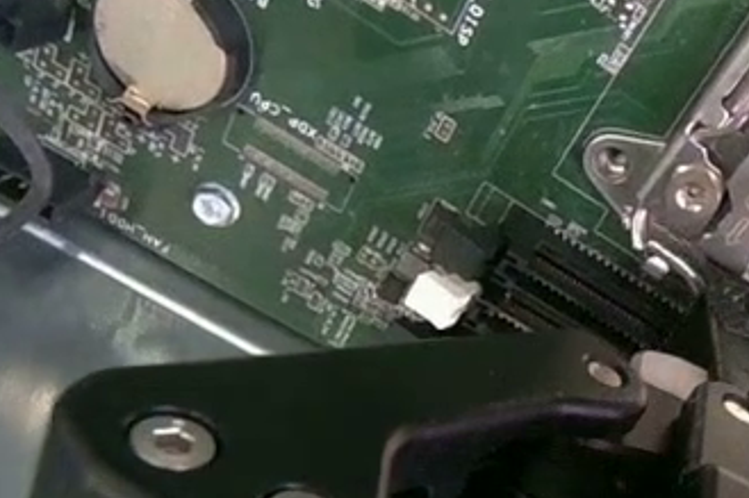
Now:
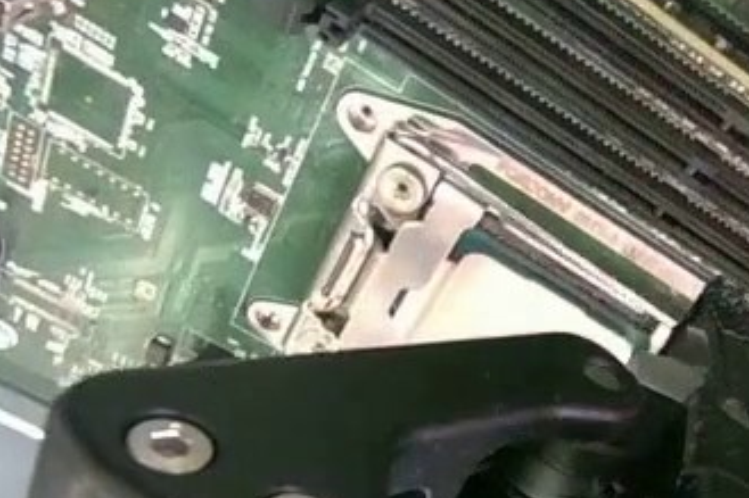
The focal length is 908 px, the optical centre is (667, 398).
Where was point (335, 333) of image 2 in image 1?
[726, 170]
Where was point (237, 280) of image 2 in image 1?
[579, 107]
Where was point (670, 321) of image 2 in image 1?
out of view
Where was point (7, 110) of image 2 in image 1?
out of view
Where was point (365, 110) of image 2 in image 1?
out of view
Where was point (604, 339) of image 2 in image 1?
out of view
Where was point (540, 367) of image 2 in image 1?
on the gripper
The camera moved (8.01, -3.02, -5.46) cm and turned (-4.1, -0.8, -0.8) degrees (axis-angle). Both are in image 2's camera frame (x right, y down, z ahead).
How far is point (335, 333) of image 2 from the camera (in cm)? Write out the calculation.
Same point in image 1: (726, 170)
Lens distortion: small
Without the rotation = (726, 170) rotated by (4.1, 0.8, 0.8) degrees = (744, 100)
Shift in x = 744 − 335 = 409 px
Pixels from centre = 744 − 667 = 77 px
Depth = (focal length × move right − pixels from centre × move ahead) / shift = (908 × 8.01 − 77 × (-5.46)) / 409 = (7273.08 − (-420.42)) / 409 = 7693.5 / 409 = 18.8 cm
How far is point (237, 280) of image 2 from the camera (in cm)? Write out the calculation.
Same point in image 1: (579, 107)
Lens distortion: small
Without the rotation = (579, 107) rotated by (4.1, 0.8, 0.8) degrees = (594, 33)
Shift in x = 594 − 237 = 357 px
Pixels from centre = 594 − 667 = -73 px
Depth = (focal length × move right − pixels from centre × move ahead) / shift = (908 × 8.01 − (-73) × (-5.46)) / 357 = (7273.08 − 398.58) / 357 = 6874.5 / 357 = 19.3 cm
